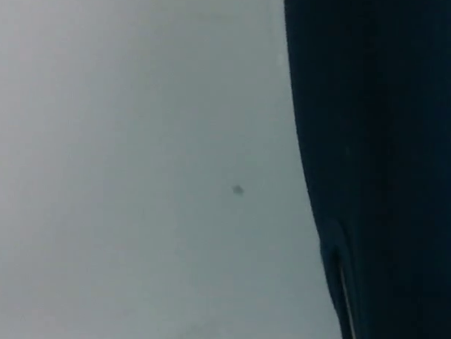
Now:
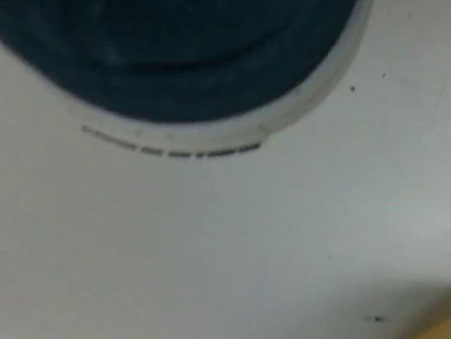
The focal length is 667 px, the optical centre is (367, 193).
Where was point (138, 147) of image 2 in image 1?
out of view
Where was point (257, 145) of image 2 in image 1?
out of view
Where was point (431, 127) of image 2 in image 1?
out of view
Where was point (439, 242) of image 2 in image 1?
out of view
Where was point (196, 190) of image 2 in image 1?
out of view
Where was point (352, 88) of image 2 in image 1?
out of view
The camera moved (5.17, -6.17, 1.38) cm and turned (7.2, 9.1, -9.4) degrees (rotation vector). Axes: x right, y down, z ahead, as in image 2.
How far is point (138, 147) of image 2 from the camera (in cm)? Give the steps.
Same point in image 1: out of view, so can't triangulate
Depth ≈ 21.2 cm
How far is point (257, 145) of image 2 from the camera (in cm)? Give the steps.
Same point in image 1: out of view, so can't triangulate
Depth ≈ 21.7 cm
